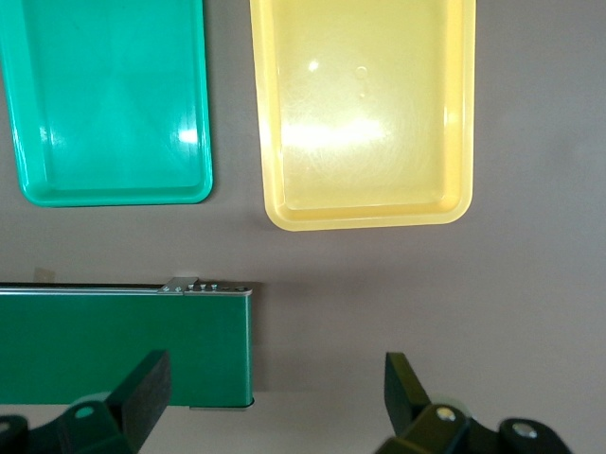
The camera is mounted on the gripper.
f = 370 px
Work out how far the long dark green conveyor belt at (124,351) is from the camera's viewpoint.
~45.9 cm.

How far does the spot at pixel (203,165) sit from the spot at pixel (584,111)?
~50.0 cm.

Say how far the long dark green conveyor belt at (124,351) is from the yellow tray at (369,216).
~35.6 cm.

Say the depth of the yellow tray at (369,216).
~47.8 cm.

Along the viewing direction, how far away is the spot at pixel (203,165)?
~47.9 cm.

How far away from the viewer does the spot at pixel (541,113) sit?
~47.0 cm.

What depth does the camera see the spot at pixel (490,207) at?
~49.1 cm.

